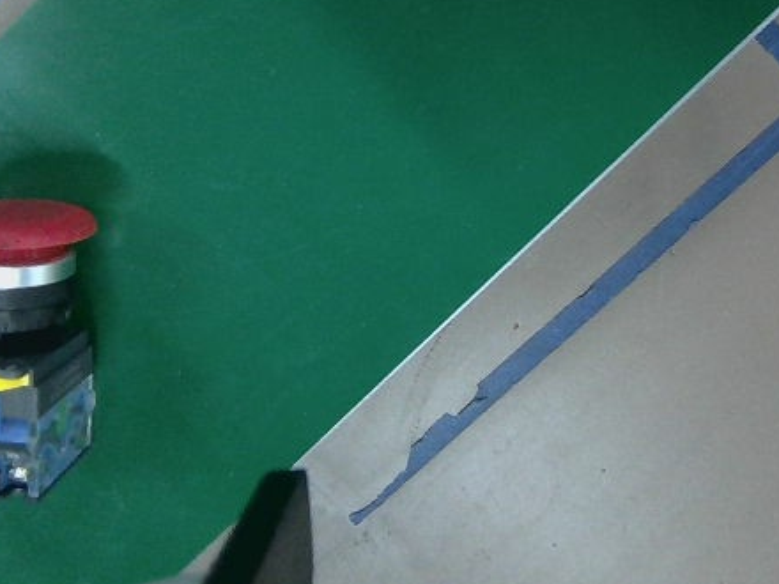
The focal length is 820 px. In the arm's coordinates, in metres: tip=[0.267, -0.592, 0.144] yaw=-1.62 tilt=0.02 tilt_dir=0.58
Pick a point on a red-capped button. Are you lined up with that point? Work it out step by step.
Red-capped button: at (0, 230)
Spot straight below the gripper: (531, 305)
Offset right in the picture ≈ -0.143 m
Offset up in the picture ≈ 0.045 m
Picture right, in the arm's axes = (cos(yaw), sin(yaw)) = (cos(-1.62), sin(-1.62)) = (-0.049, -0.999)
Picture up, in the arm's axes = (-sin(yaw), cos(yaw)) = (0.999, -0.049)
Move = offset right × picture right + offset up × picture up = -0.143 × (-0.049, -0.999) + 0.045 × (0.999, -0.049) = (0.052, 0.141) m
New position = tip + move = (0.267, -0.592) + (0.052, 0.141) = (0.319, -0.451) m
Length of the move = √(0.052² + 0.141²) = 0.150 m
Lined up (within 0.02 m)? 0.150 ≥ 0.02, so no
